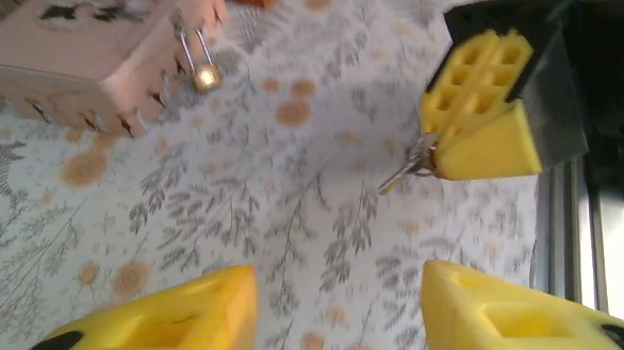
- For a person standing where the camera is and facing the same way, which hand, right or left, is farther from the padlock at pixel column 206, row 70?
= right
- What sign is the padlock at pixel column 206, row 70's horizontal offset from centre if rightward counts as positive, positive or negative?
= negative
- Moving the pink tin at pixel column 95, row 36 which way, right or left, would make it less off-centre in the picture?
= right
